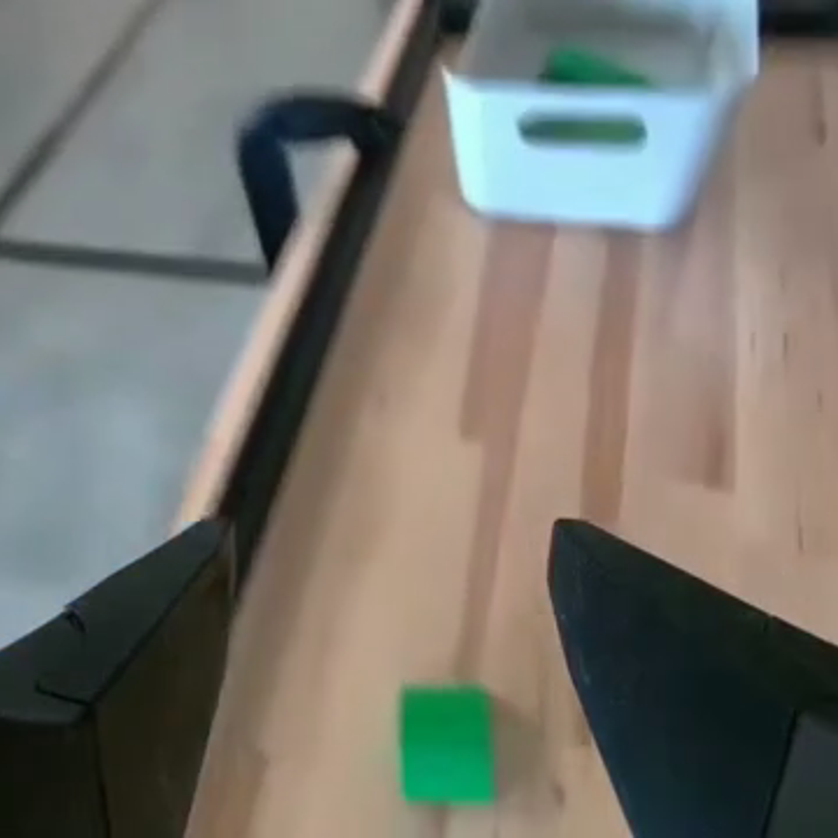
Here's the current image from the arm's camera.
Would the white bin at pixel [571, 182] get closer to the centre if the camera's view shifted right? yes
Which side, left or right, should the arm veer to avoid clipping the white bin at pixel [571, 182]? left
